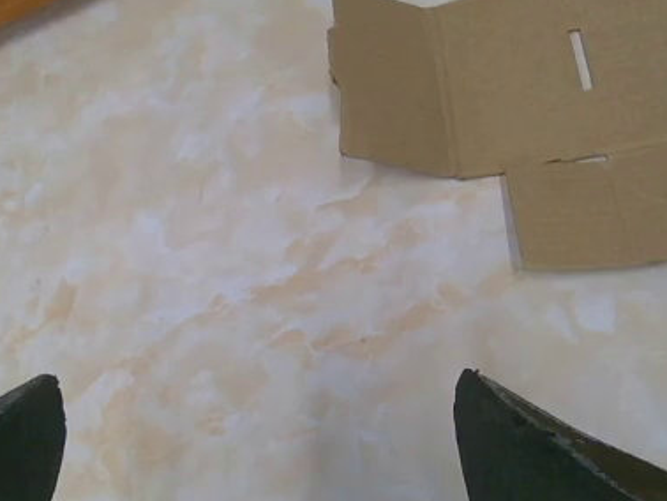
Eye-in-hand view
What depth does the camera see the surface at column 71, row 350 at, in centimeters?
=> 29.2 cm
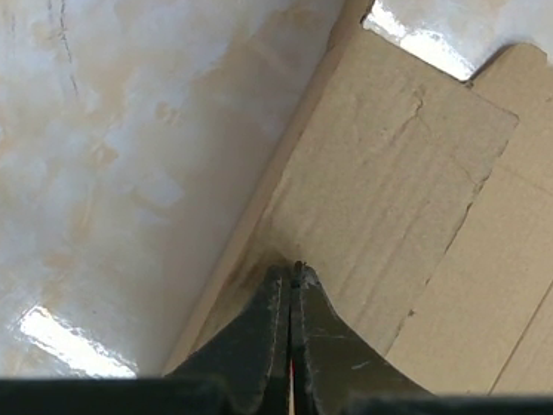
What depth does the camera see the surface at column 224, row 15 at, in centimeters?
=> 22.1 cm
